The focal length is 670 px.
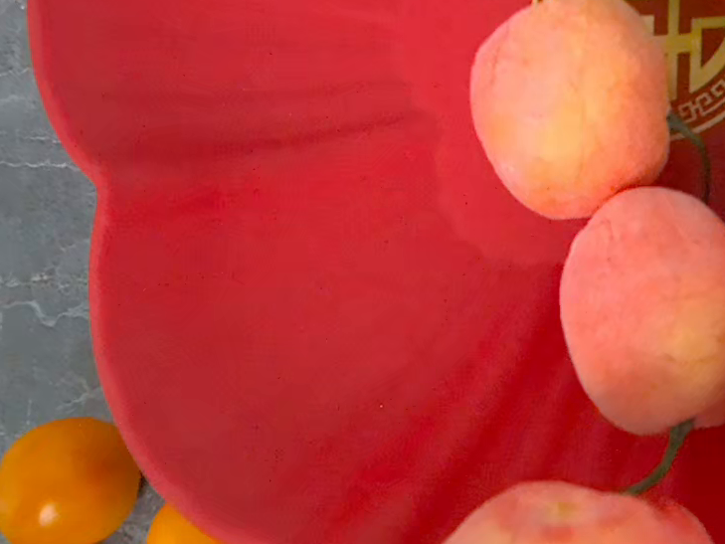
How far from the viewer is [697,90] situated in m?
0.132

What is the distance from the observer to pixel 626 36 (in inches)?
4.31

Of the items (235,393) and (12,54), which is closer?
(235,393)

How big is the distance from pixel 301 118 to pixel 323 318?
4.6cm

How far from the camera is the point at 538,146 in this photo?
11.8 cm

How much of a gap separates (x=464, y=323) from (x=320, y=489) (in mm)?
44

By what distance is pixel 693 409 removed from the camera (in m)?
0.099

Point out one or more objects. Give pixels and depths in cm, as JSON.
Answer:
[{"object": "red fruit bowl", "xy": [261, 153], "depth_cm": 16.7}]

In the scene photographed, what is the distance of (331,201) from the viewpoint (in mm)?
167

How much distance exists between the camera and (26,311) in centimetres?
25.3

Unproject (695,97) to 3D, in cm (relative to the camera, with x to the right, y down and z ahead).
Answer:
(7.2, -3.6, 13.2)

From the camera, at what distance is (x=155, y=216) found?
0.521 feet

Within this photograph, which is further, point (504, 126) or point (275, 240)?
point (275, 240)

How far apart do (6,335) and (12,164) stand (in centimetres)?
5.1

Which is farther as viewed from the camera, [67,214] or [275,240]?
[67,214]

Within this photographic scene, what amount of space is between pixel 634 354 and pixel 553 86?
47 millimetres

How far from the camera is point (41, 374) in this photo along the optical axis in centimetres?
24.8

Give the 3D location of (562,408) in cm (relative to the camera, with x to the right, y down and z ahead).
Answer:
(4.1, 2.6, 13.4)
